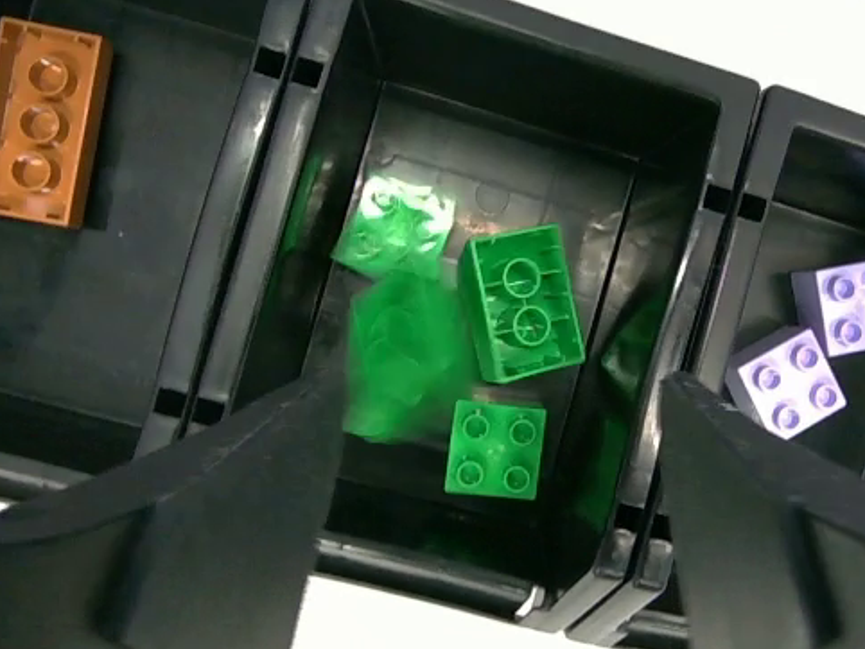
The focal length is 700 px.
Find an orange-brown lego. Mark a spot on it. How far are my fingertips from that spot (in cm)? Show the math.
Where the fingertips would meet: pixel (496, 384), depth ≈ 14.9 cm
Orange-brown lego: pixel (49, 70), depth ≈ 22.8 cm
Ahead = object depth - fingertip depth = 22.8 - 14.9 = 7.9 cm
Right of the fingertips ≈ -15.0 cm
Down from the fingertips ≈ -9.4 cm
Straight-line distance = sqrt(ahead^2 + right^2 + down^2) = sqrt(7.9^2 + (-15.0)^2 + (-9.4)^2) = 19.4 cm
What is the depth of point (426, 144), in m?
0.252
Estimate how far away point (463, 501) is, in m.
0.255
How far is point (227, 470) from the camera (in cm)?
9.3
